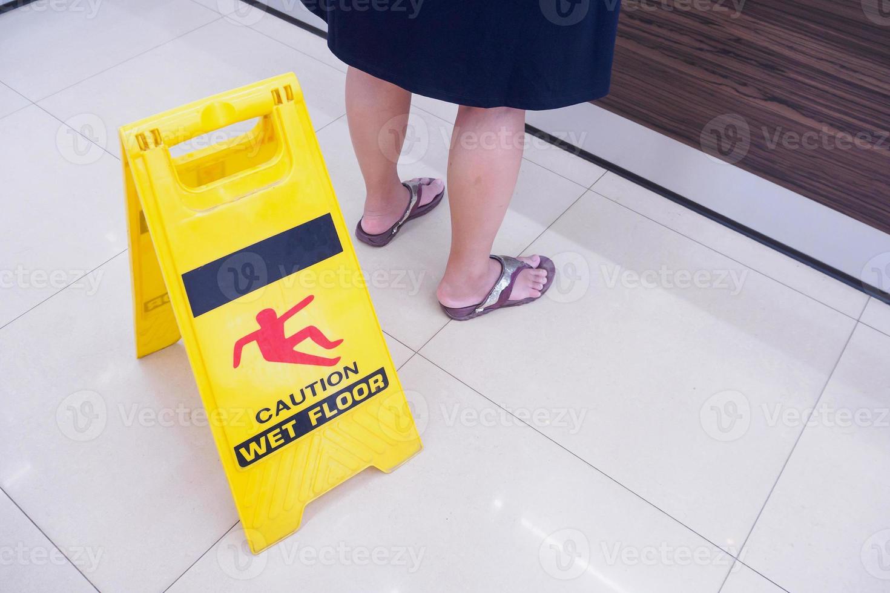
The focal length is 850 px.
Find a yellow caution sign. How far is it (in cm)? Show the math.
Location: (263, 301)
Edges: (198, 102), (323, 490)
Size in the image = sqrt((323 - 198)**2 + (490 - 102)**2) = 408 px
Real size ~ 58.0 cm
Depth = focal length * real size / size in the image = 850 * 58.0 / 408 = 120.8 cm
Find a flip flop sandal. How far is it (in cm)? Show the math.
Location: (503, 289)
Edges: (451, 317), (552, 261)
Size in the image = sqrt((552 - 451)**2 + (317 - 261)**2) = 115 px
Real size ~ 21.2 cm
Depth = focal length * real size / size in the image = 850 * 21.2 / 115 = 156.7 cm
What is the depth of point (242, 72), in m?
2.07
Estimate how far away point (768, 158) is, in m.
1.62
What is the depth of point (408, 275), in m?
1.64
